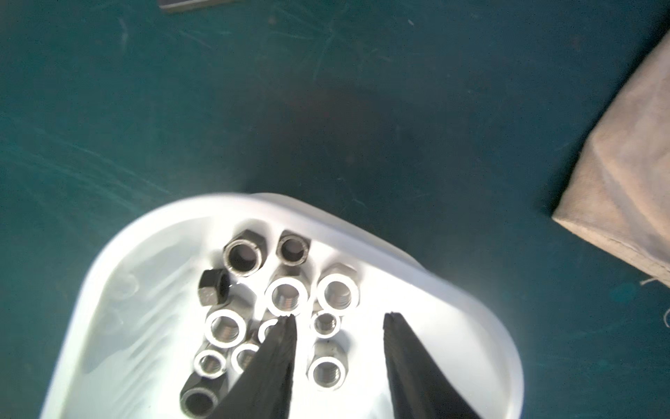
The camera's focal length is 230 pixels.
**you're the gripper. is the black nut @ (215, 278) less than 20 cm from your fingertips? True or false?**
true

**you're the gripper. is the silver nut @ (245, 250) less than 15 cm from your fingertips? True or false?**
true

